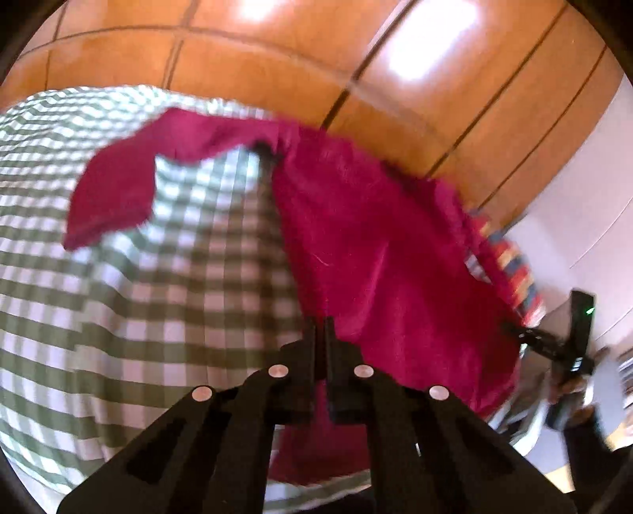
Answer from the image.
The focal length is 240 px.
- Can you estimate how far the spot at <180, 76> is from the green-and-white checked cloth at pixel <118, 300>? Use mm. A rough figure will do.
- approximately 516 mm
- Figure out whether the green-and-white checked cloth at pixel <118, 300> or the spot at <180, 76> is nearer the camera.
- the green-and-white checked cloth at pixel <118, 300>
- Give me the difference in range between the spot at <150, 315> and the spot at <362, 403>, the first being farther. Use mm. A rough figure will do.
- approximately 55 mm
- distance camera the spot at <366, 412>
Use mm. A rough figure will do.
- approximately 63 mm
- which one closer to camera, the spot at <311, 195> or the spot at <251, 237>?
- the spot at <251, 237>
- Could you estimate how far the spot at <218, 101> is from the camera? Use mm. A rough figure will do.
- approximately 335 mm
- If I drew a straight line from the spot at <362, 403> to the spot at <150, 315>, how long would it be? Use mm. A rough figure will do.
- approximately 129 mm
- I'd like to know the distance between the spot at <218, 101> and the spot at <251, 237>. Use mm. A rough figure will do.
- approximately 321 mm
